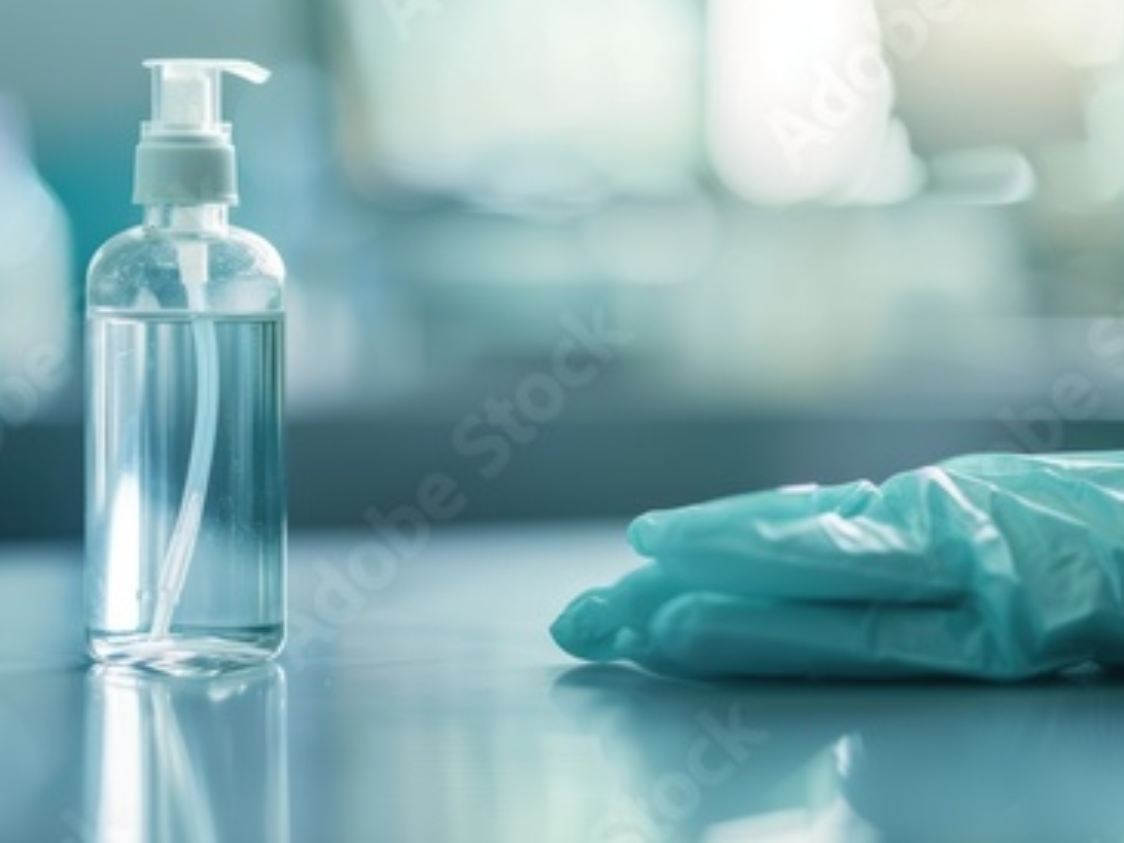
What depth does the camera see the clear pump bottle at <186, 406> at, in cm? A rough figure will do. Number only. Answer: 92
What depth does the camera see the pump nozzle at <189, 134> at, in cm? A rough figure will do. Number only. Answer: 90
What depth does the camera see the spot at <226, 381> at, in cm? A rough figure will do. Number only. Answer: 92
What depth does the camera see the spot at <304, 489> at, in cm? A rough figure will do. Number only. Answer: 132
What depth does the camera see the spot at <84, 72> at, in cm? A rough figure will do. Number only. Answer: 134
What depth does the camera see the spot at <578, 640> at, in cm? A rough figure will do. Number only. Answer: 94
